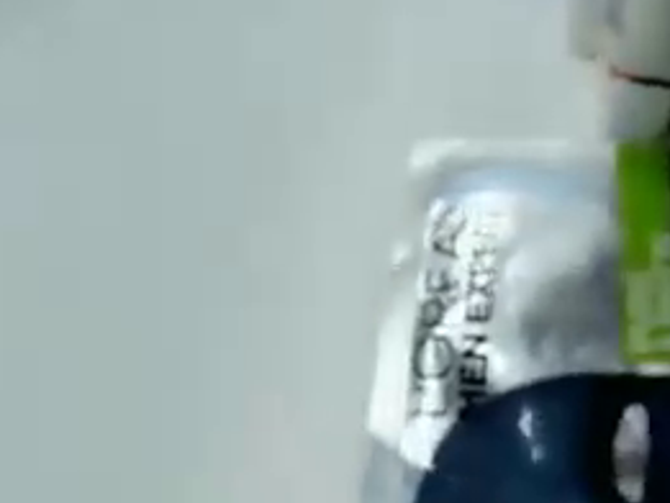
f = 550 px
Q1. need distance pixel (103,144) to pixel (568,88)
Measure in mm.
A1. 206 mm

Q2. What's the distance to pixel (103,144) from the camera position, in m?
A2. 0.250 m

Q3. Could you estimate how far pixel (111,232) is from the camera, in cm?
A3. 21.1 cm

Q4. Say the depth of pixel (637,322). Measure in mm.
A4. 124 mm

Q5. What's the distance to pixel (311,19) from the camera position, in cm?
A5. 25.2 cm

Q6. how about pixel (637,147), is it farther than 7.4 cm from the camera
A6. yes

